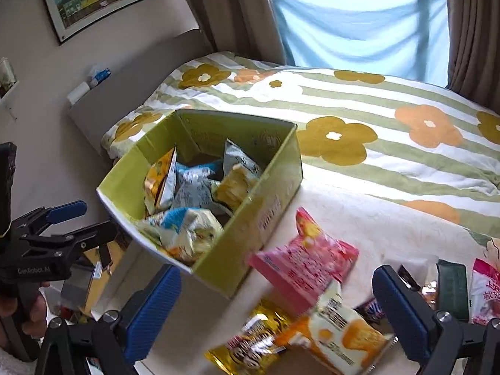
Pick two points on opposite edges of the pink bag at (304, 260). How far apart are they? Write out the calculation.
True size: about 9.5 cm
Endpoints: (277, 289), (329, 236)
Size in pixels = sqrt((329 - 277)^2 + (289 - 236)^2) = 74 px
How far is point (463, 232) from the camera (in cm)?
28.4
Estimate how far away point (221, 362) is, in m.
0.23
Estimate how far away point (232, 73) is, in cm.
118.9
